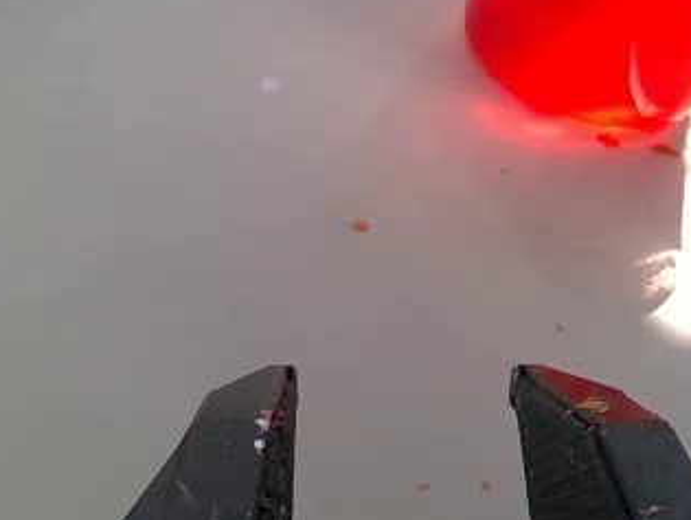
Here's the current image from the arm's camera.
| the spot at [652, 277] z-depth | 23.3 centimeters |
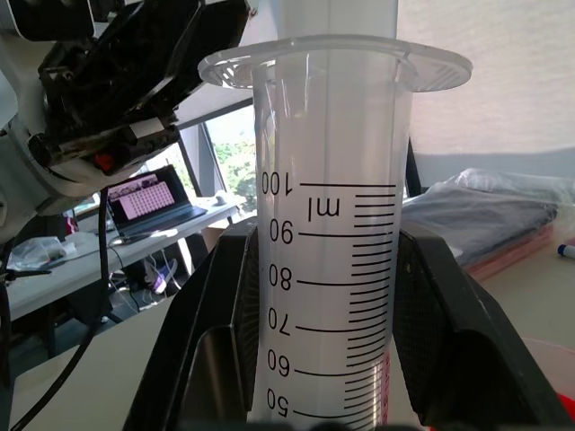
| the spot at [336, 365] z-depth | 7.9 centimeters |
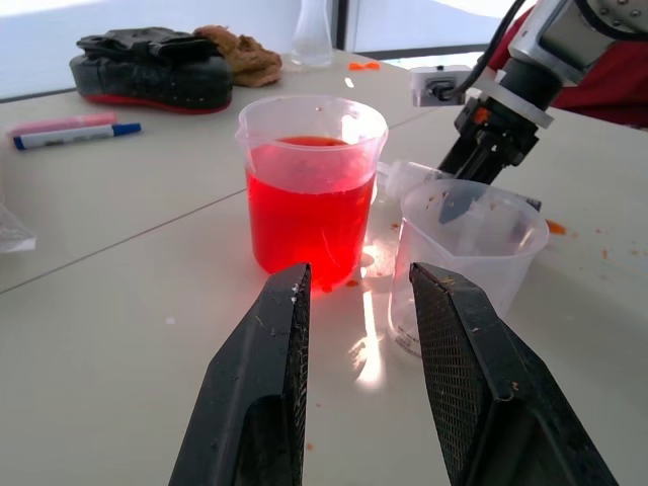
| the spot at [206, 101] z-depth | 53.2 centimeters |
